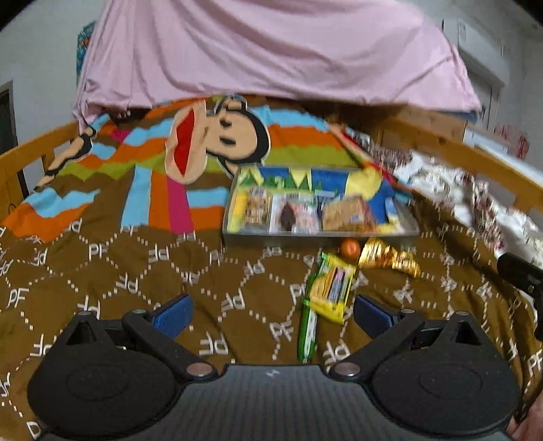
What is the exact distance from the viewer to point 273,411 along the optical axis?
0.148 feet

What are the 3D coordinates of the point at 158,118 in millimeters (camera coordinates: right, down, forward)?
(-350, -354, 645)

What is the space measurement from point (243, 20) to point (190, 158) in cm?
57.2

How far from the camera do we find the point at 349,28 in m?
0.62

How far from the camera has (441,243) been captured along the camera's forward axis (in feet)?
1.35

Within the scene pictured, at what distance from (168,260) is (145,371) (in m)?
0.30

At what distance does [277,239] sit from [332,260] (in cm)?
9.6

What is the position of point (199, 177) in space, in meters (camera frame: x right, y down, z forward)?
(-0.171, -0.133, 0.546)

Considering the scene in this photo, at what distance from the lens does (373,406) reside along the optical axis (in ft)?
0.15

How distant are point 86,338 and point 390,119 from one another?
0.99m

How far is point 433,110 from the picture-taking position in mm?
619

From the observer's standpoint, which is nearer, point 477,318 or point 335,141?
point 477,318

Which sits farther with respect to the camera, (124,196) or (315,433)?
(124,196)

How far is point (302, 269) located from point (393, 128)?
729 mm

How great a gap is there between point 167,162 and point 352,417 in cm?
59.3

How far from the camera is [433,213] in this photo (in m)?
0.43

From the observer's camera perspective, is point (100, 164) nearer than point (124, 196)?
No

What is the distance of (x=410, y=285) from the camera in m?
0.33

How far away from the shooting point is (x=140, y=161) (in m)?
0.49

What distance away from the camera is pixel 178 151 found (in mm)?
561

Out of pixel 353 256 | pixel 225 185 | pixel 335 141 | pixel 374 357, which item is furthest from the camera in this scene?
pixel 335 141

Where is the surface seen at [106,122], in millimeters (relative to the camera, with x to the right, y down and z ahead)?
(-570, -383, 650)

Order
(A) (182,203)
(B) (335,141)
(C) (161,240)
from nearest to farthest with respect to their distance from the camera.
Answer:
(C) (161,240) < (A) (182,203) < (B) (335,141)
